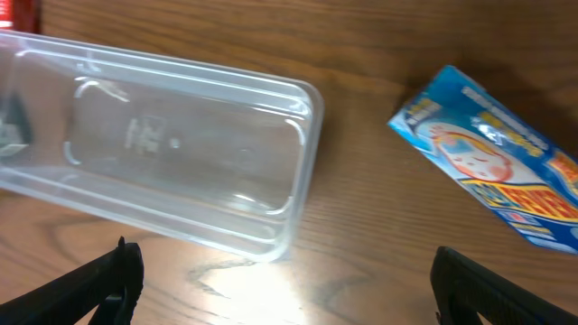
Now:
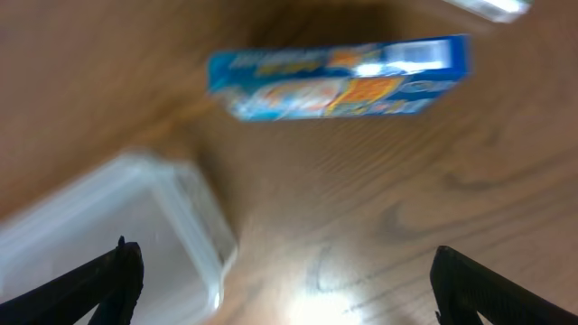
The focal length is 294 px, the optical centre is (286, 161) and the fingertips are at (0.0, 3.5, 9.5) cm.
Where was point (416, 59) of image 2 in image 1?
out of view
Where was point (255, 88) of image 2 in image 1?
[445, 119]
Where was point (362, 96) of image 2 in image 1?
[519, 200]
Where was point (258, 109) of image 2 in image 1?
[416, 132]
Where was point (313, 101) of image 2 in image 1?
[473, 167]
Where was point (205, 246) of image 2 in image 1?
[300, 199]
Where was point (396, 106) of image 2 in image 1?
[531, 228]
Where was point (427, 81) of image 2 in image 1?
out of view
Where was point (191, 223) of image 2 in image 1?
[304, 176]
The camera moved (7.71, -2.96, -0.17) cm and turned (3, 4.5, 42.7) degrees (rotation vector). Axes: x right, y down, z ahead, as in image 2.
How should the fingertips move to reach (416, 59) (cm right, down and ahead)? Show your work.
Same point in image 1: out of view, so can't triangulate
Depth by eye ≈ 18.5 cm
Right of the camera = (x - centre x) * depth / focal length = (416 - 286) * 18.5 / 294 = 8.2 cm
Down from the camera = (y - centre y) * depth / focal length = (59 - 161) * 18.5 / 294 = -6.4 cm
From the fingertips = (right, down, depth) - fingertips = (8.2, -6.4, 18.5) - (0.0, 3.5, 9.5) = (8.2, -9.9, 9.0) cm
Between the fingers? no
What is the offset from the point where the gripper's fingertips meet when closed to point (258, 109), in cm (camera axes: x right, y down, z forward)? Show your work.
Same point in image 1: (416, 132)
Lens distortion: small
Without the rotation = (416, 132) rotated by (-3, -4.5, -42.7) degrees = (344, 77)
Shift in x = 344 - 258 = 86 px
Pixels from centre = 344 - 286 = 58 px
Depth = (focal length * move right - pixels from centre * move ahead) / shift = (294 * 7.71 - 58 * (-0.17)) / 86 = (2266.74 - (-9.86)) / 86 = 2276.6 / 86 = 26.5 cm
Right of the camera = (x - centre x) * depth / focal length = (258 - 286) * 26.5 / 294 = -2.5 cm
Down from the camera = (y - centre y) * depth / focal length = (109 - 161) * 26.5 / 294 = -4.7 cm
From the fingertips = (right, down, depth) - fingertips = (-2.5, -4.7, 26.5) - (0.0, 3.5, 9.5) = (-2.5, -8.2, 17.0) cm
Between the fingers? no
